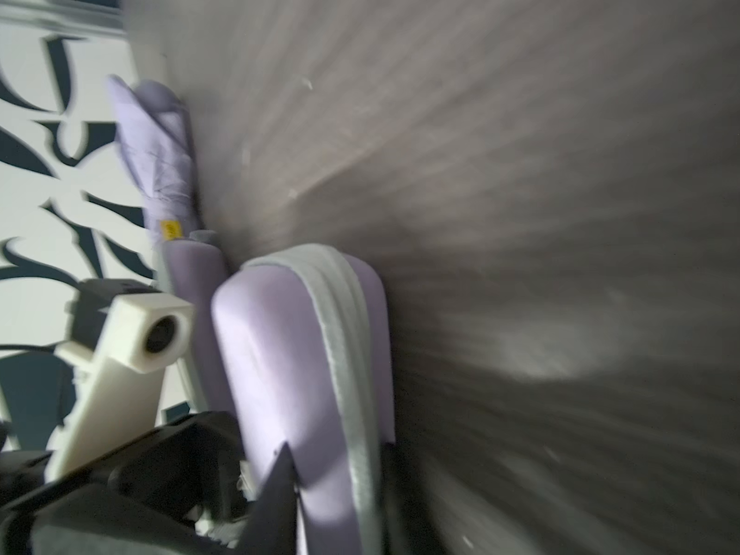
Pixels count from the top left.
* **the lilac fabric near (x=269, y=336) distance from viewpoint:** 8 centimetres
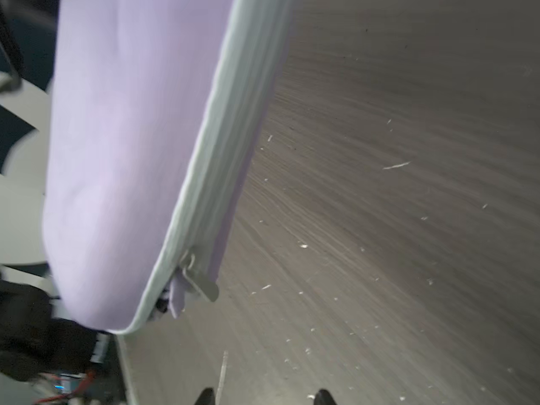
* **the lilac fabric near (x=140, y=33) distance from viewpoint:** 7 centimetres
